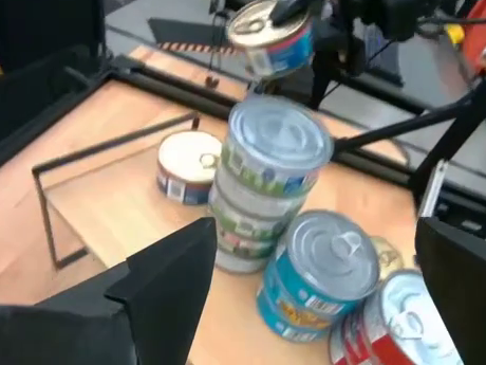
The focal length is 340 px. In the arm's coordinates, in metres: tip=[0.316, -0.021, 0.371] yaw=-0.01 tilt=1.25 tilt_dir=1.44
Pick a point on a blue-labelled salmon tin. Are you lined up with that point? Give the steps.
Blue-labelled salmon tin: pixel (301, 334)
Going straight down, the gripper lands: below the image
Offset right in the image ≈ 0.080 m
Offset up in the image ≈ 0.076 m
Image right, in the arm's axes = (cos(yaw), sin(yaw)) = (cos(-0.01), sin(-0.01)) = (1.000, -0.010)
Image up, in the arm's axes = (-sin(yaw), cos(yaw)) = (0.010, 1.000)
Move = offset right × image right + offset up × image up = 0.080 × (1.000, -0.010) + 0.076 × (0.010, 1.000) = (0.081, 0.075) m
Goal = tip + move = (0.316, -0.021) + (0.081, 0.075) = (0.397, 0.054) m
Distance to move = √(0.081² + 0.075²) = 0.110 m
Lined up (within 0.02 m)? 0.110 ≥ 0.02, so no
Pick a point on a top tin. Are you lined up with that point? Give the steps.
Top tin: pixel (329, 244)
Going straight down, the gripper lands: below the image
Offset right in the image ≈ 0.079 m
Offset up in the image ≈ 0.121 m
Image right, in the arm's axes = (cos(yaw), sin(yaw)) = (cos(-0.01), sin(-0.01)) = (1.000, -0.010)
Image up, in the arm's axes = (-sin(yaw), cos(yaw)) = (0.010, 1.000)
Move = offset right × image right + offset up × image up = 0.079 × (1.000, -0.010) + 0.121 × (0.010, 1.000) = (0.080, 0.120) m
Goal = tip + move = (0.316, -0.021) + (0.080, 0.120) = (0.396, 0.099) m
Distance to move = √(0.080² + 0.120²) = 0.144 m
Lined up (within 0.02 m)? 0.144 ≥ 0.02, so no
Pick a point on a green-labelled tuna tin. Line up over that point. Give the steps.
Green-labelled tuna tin: pixel (277, 147)
Going straight down, the gripper lands: below the image
Offset right in the image ≈ 0.009 m
Offset up in the image ≈ 0.146 m
Image right, in the arm's axes = (cos(yaw), sin(yaw)) = (cos(-0.01), sin(-0.01)) = (1.000, -0.010)
Image up, in the arm's axes = (-sin(yaw), cos(yaw)) = (0.010, 1.000)
Move = offset right × image right + offset up × image up = 0.009 × (1.000, -0.010) + 0.146 × (0.010, 1.000) = (0.010, 0.146) m
Goal = tip + move = (0.316, -0.021) + (0.010, 0.146) = (0.326, 0.125) m
Distance to move = √(0.010² + 0.146²) = 0.146 m
Lined up before moving (within 0.02 m)? 0.146 ≥ 0.02, so no
